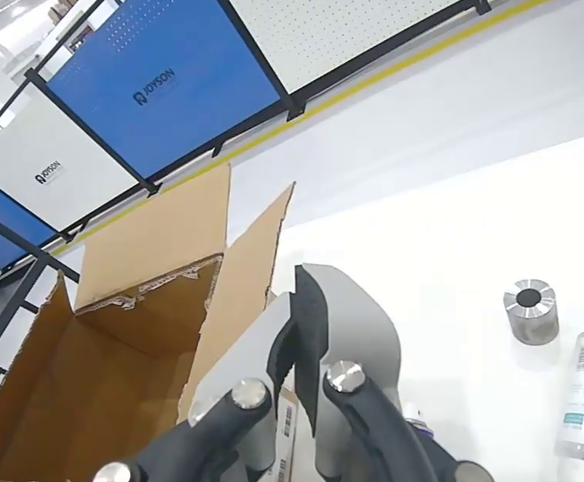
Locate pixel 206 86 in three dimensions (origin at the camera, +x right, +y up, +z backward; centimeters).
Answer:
(-57.7, 100.6, -259.1)

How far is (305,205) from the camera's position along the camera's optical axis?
1.819 metres

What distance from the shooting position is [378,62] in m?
2.335

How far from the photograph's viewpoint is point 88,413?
512mm

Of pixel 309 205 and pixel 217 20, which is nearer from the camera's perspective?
pixel 309 205

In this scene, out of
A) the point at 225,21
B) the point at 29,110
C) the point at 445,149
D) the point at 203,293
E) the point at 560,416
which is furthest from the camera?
the point at 29,110

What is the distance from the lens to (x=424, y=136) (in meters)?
1.654

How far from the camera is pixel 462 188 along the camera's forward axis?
1.575 ft

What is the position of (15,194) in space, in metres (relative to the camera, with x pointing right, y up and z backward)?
(-2.538, 0.406, -3.514)

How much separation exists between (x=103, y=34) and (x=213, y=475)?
2.928 meters

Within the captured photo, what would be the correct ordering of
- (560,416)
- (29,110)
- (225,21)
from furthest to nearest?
1. (29,110)
2. (225,21)
3. (560,416)

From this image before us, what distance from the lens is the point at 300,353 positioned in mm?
108

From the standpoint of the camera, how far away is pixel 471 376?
1.073 feet

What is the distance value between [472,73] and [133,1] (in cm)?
193.0

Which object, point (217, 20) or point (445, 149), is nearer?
point (445, 149)

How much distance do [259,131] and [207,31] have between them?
0.678 m

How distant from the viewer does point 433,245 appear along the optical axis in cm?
44.7

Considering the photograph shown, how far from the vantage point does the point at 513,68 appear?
5.256ft

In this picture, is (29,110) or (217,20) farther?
(29,110)

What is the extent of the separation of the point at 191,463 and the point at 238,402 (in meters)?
0.015

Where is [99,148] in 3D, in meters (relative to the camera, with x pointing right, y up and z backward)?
(-1.497, 0.694, -3.006)

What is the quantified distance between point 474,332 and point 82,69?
2.997 metres

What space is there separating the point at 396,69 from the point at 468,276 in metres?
2.058
